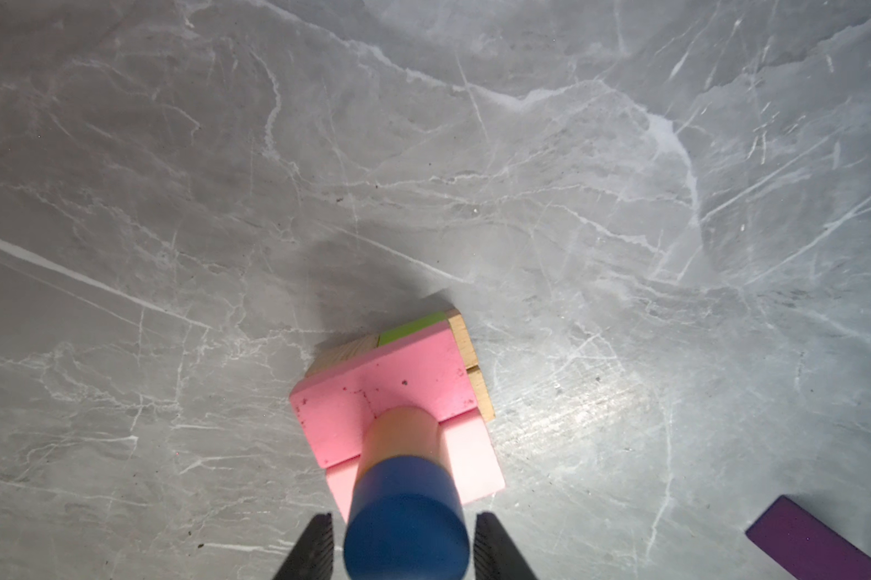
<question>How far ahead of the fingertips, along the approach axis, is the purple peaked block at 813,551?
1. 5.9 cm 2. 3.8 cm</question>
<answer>1. 5.9 cm</answer>
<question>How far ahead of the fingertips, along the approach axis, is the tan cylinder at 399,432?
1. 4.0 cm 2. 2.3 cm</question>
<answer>2. 2.3 cm</answer>
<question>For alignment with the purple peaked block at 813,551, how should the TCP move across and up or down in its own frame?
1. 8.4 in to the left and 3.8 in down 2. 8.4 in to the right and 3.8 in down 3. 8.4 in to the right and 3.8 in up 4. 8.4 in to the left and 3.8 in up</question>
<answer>2. 8.4 in to the right and 3.8 in down</answer>
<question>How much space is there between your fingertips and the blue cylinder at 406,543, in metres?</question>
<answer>0.009 m</answer>
